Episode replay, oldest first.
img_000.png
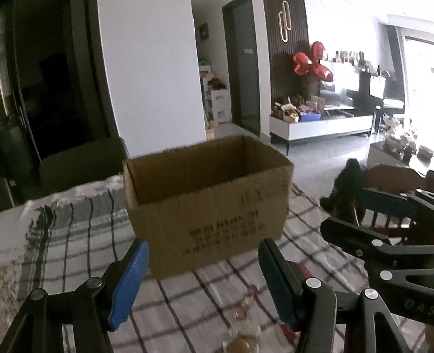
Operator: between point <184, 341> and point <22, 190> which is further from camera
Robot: point <22, 190>
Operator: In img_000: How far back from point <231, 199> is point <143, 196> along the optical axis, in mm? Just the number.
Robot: 106
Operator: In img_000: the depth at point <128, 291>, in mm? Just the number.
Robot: 76
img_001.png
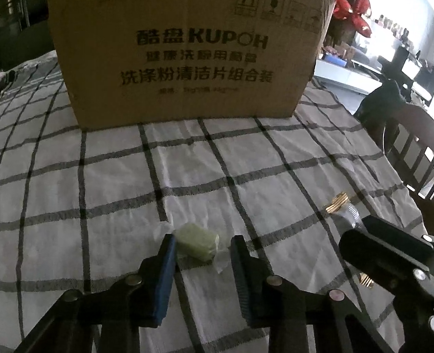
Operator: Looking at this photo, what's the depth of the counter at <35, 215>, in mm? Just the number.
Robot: 117
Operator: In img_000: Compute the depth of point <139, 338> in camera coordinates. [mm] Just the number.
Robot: 207
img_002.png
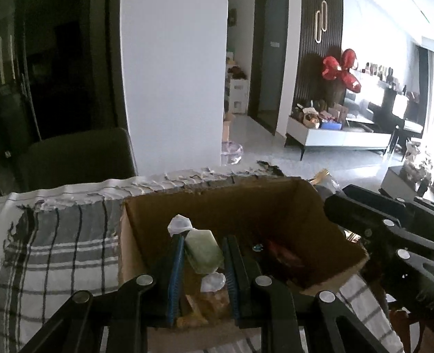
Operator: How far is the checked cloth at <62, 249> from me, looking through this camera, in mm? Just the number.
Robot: 304
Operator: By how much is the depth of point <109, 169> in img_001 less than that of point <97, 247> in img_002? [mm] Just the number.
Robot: 170
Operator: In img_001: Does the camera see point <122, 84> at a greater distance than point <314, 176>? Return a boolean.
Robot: false
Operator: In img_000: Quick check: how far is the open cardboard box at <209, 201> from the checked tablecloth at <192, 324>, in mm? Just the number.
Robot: 170
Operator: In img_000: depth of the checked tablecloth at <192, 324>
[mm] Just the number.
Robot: 230
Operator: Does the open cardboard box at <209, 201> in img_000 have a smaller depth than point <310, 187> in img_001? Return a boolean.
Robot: false
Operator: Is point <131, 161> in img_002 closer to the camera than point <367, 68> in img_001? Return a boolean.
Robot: true
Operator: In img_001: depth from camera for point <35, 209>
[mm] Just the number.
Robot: 119
